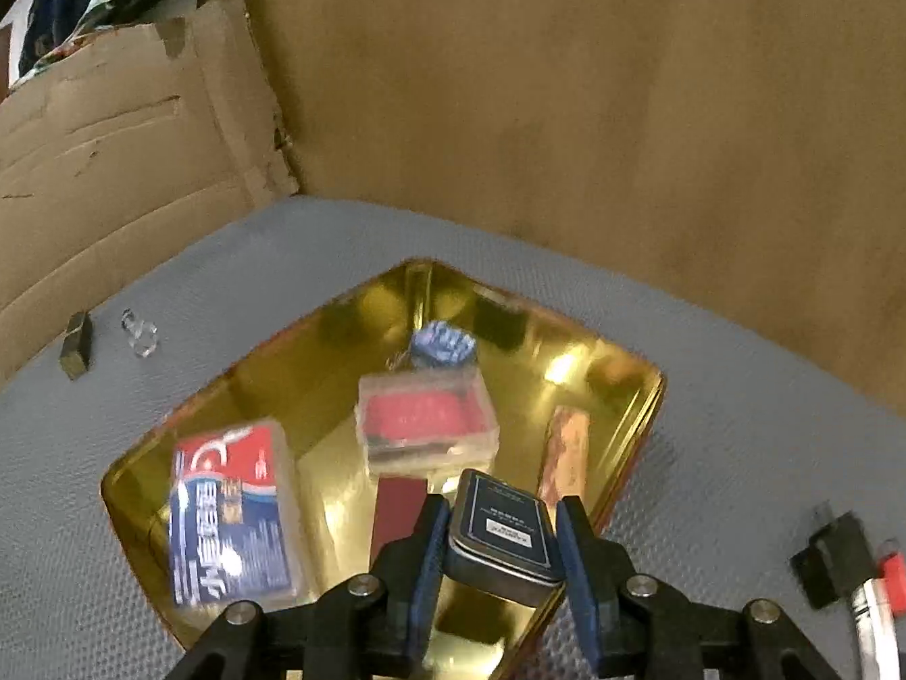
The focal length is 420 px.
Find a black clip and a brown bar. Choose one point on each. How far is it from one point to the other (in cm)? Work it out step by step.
Black clip: pixel (829, 557), depth: about 16.7 cm
Brown bar: pixel (563, 455), depth: about 19.6 cm
Gap in the image plane: about 16.8 cm
Depth gap = 19.6 - 16.7 = 2.9 cm
Total distance = sqrt(gap in the image plane^2 + depth gap^2) = sqrt(16.8^2 + 2.9^2) = 17.0 cm
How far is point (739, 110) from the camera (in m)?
0.218
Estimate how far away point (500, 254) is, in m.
0.355
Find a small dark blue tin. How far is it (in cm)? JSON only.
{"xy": [500, 540], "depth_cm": 10.6}
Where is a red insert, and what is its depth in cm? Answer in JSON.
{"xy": [426, 428], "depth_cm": 19.7}
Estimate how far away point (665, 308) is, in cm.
33.7
